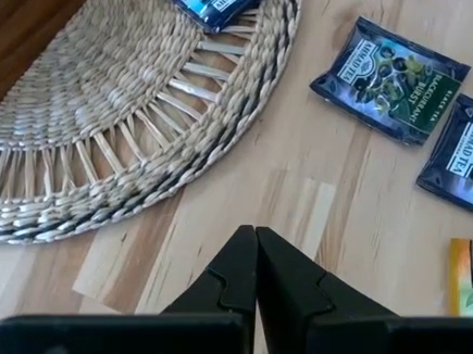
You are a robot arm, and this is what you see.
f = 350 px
[INFO] lens-to-tea packets located at (390, 64) distance: 21.8 cm
[INFO] the tea packets located at (390, 64) measured width: 7.0 cm
